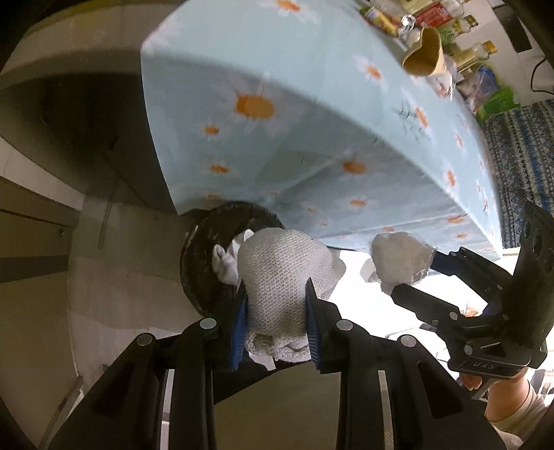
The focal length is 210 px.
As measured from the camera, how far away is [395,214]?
0.903ft

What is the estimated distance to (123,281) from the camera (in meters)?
0.71

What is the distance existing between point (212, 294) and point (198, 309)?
3.65 inches

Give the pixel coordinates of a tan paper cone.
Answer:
(424, 52)

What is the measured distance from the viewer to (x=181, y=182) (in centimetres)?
29.0

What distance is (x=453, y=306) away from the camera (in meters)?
0.10

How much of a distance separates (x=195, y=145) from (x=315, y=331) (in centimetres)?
18.7

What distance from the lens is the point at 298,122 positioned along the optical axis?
0.437 ft

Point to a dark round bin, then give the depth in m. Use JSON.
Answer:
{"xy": [208, 263], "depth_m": 0.491}

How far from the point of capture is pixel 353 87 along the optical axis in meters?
0.12

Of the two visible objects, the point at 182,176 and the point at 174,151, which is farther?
the point at 182,176

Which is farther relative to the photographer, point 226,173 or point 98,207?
point 98,207

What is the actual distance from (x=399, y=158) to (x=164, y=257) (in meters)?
0.88

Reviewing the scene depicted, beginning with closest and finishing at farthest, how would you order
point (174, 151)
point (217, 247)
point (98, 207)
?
point (174, 151) → point (217, 247) → point (98, 207)

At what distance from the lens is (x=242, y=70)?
9.2cm

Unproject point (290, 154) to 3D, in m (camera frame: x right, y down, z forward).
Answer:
(0.011, -0.069, 0.183)

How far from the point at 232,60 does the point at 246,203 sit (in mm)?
329

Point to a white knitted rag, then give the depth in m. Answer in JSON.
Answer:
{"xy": [280, 270], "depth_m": 0.101}

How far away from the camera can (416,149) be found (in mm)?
147

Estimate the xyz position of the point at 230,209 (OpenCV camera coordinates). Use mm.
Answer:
(-96, -44, 421)

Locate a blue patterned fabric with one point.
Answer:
(519, 156)
